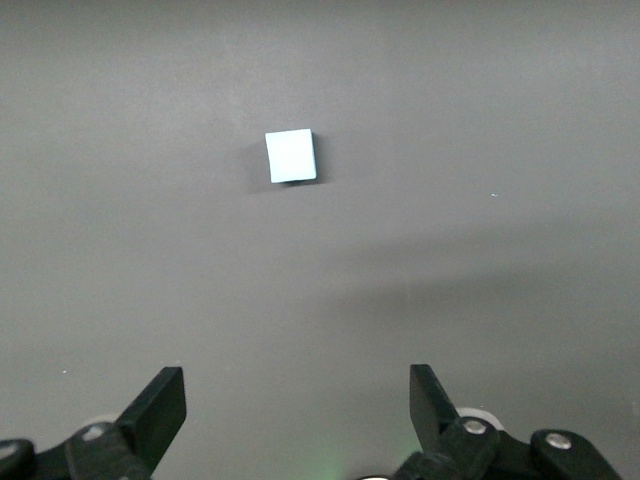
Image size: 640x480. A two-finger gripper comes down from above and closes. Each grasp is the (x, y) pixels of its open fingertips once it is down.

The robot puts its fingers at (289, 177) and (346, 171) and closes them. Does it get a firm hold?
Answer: No

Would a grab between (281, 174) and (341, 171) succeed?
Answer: No

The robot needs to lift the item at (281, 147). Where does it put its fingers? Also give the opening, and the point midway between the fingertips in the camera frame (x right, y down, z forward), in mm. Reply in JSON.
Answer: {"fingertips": [[264, 159], [321, 153]], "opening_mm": 77, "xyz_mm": [-41, -118, 524]}

